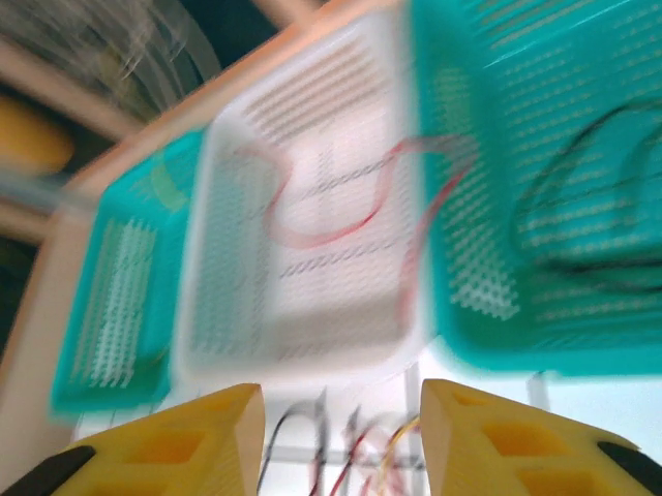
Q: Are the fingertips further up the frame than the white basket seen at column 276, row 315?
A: no
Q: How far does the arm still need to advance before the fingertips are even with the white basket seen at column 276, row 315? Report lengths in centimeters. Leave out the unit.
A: 32
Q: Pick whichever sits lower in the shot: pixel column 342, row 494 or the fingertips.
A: pixel column 342, row 494
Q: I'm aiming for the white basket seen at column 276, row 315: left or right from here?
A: left
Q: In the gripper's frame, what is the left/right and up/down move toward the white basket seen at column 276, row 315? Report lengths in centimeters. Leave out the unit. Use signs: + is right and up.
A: (-7, -20)
